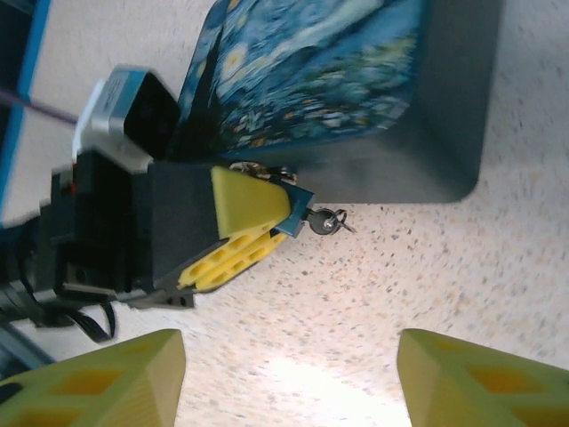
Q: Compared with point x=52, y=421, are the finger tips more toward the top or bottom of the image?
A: Top
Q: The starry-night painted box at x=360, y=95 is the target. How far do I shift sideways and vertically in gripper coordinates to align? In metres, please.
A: Right: 0.025 m, up: 0.056 m
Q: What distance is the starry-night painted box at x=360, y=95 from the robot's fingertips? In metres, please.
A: Roughly 0.087 m
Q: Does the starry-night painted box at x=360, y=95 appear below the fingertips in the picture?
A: No
